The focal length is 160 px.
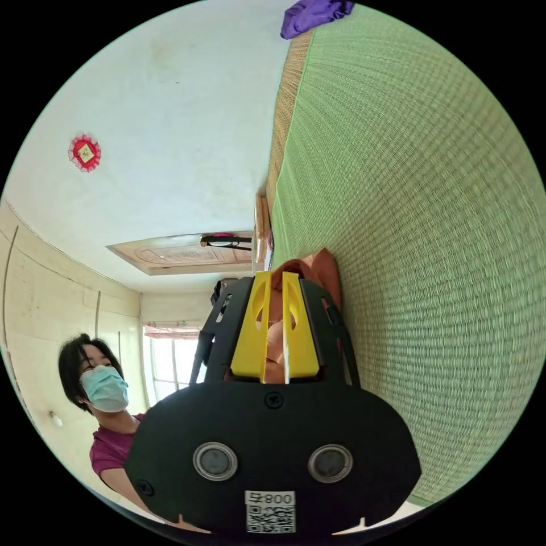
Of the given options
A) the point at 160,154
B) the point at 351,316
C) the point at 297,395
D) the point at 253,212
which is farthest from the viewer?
the point at 253,212

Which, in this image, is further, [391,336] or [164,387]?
[164,387]

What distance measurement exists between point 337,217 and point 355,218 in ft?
0.140

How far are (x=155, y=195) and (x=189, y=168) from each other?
338mm

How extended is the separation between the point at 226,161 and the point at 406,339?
3.084 ft

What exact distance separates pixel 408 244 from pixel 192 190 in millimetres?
1083

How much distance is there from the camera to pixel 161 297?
2.892 metres

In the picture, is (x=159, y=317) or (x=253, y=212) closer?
(x=253, y=212)

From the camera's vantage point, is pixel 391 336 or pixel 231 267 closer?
pixel 391 336

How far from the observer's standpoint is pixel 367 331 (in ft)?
0.498

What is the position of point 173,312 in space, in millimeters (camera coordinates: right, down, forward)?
(-2165, 729, 2868)

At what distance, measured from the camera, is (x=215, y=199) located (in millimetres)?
936

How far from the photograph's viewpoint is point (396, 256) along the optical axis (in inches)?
4.38

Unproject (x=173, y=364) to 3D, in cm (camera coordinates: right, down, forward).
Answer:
(-232.4, 196.3, 282.3)

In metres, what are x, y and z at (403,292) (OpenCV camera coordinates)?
(0.102, 0.012, 0.104)

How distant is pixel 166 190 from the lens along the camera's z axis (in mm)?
765

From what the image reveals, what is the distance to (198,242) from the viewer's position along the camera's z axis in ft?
4.830

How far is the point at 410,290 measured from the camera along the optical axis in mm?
96

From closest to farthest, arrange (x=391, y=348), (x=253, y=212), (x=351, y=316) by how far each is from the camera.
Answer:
(x=391, y=348), (x=351, y=316), (x=253, y=212)

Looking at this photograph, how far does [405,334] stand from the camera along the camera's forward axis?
0.328ft

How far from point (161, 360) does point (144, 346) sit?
509mm

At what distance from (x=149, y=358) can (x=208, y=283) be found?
8.087ft

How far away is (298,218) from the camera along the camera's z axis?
37.6 centimetres
